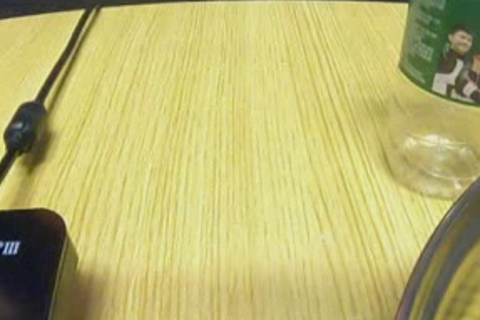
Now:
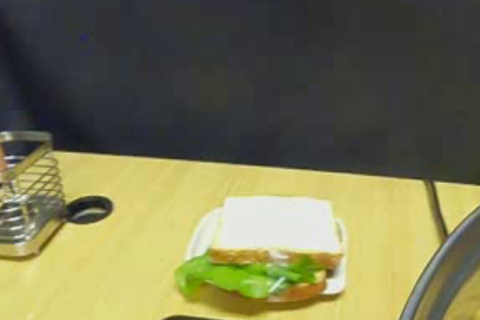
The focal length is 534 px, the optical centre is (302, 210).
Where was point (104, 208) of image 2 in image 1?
out of view
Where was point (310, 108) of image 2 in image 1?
out of view
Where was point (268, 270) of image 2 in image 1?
out of view
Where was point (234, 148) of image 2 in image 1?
out of view
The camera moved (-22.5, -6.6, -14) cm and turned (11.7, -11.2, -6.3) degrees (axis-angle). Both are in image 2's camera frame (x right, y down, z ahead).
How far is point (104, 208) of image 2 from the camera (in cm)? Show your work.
Same point in image 1: out of view, so can't triangulate
Depth by eye ≈ 55.7 cm
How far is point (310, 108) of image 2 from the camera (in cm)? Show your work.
Same point in image 1: out of view, so can't triangulate
Depth by eye ≈ 64.9 cm
